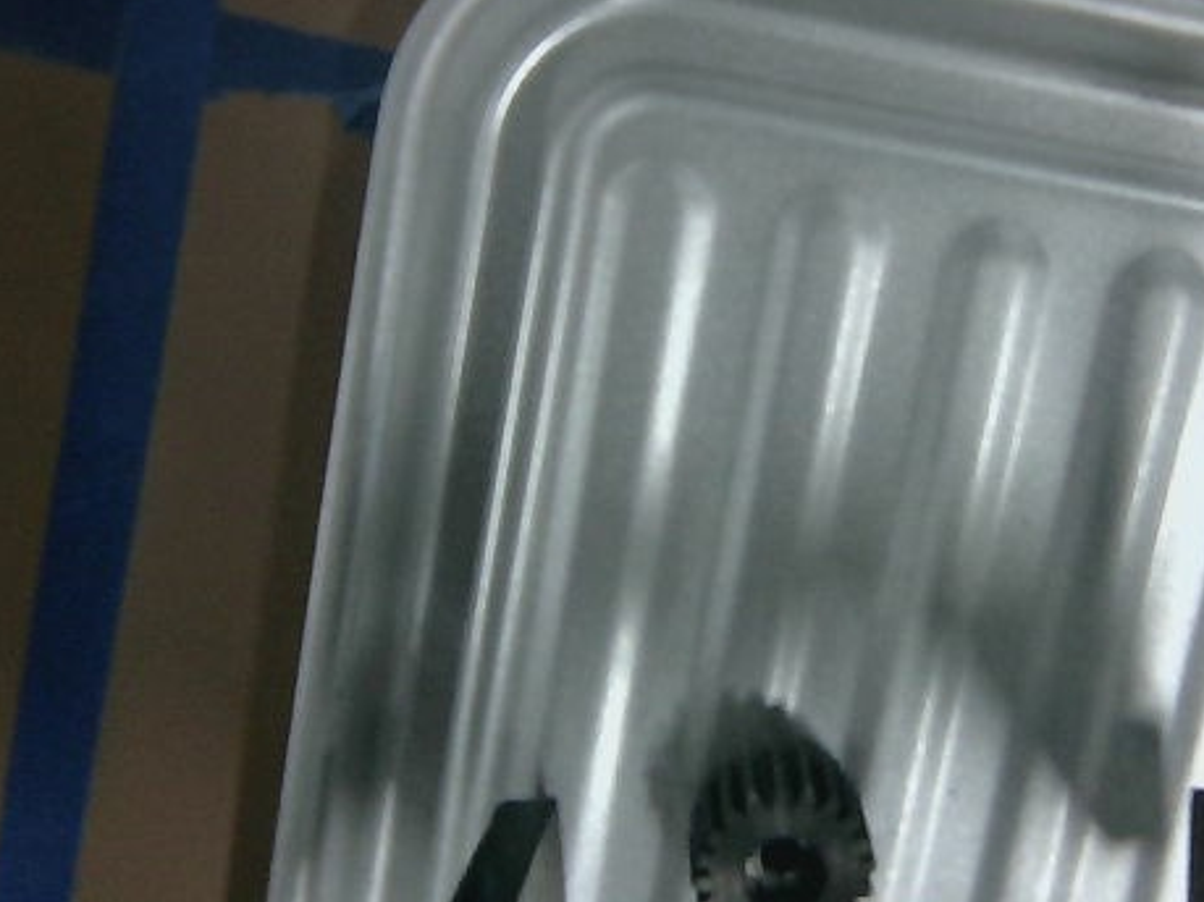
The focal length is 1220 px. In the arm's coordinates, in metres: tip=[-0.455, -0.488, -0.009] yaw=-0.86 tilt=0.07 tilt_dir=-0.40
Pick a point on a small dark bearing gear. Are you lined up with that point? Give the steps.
Small dark bearing gear: at (782, 850)
Where the gripper would land: (869, 837)
Offset right in the picture ≈ -0.013 m
Offset up in the picture ≈ 0.007 m
Picture right, in the arm's axes = (cos(yaw), sin(yaw)) = (cos(-0.86), sin(-0.86)) = (0.652, -0.758)
Picture up, in the arm's axes = (-sin(yaw), cos(yaw)) = (0.758, 0.652)
Move = offset right × picture right + offset up × picture up = -0.013 × (0.652, -0.758) + 0.007 × (0.758, 0.652) = (-0.003, 0.014) m
Target = tip + move = (-0.455, -0.488) + (-0.003, 0.014) = (-0.458, -0.474) m
Length of the move = √((-0.003)² + 0.014²) = 0.014 m
Lined up (within 0.02 m)? 0.014 < 0.02, so yes
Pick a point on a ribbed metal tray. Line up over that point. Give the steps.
Ribbed metal tray: at (1068, 384)
Where the gripper would land: (869, 837)
Offset right in the picture ≈ 0.023 m
Offset up in the picture ≈ 0.059 m
Picture right, in the arm's axes = (cos(yaw), sin(yaw)) = (cos(-0.86), sin(-0.86)) = (0.652, -0.758)
Picture up, in the arm's axes = (-sin(yaw), cos(yaw)) = (0.758, 0.652)
Move = offset right × picture right + offset up × picture up = 0.023 × (0.652, -0.758) + 0.059 × (0.758, 0.652) = (0.060, 0.021) m
Target = tip + move = (-0.455, -0.488) + (0.060, 0.021) = (-0.395, -0.467) m
Length of the move = √(0.060² + 0.021²) = 0.064 m
Lined up before moving (within 0.02 m)? 0.064 ≥ 0.02, so no
